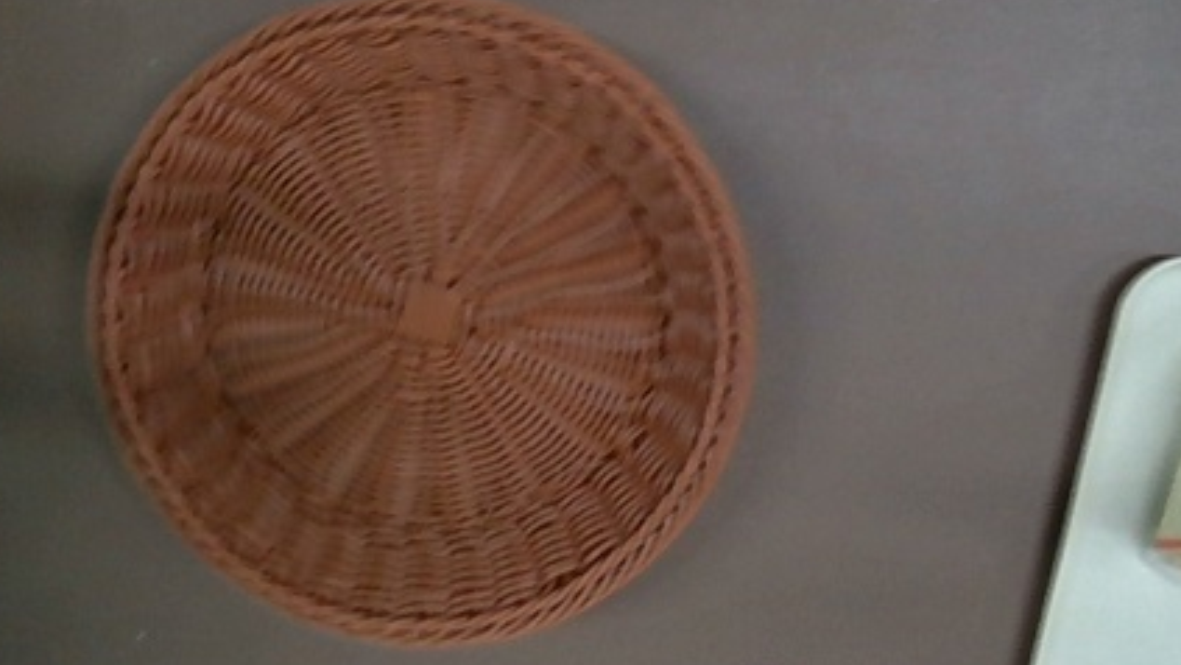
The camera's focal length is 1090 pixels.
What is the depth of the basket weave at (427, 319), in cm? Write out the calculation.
Physical span ≈ 29.2 cm
Opposite edges: (189, 81), (659, 551)
Span in pixels = sqrt((659 - 189)^2 + (551 - 81)^2) = 665 px
Distance = focal length * physical span / span in pixels = 1090 * 29.2 / 665 = 47.9 cm
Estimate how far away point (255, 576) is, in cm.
49.6
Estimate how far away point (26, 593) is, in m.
0.550
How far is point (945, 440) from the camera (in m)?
0.542
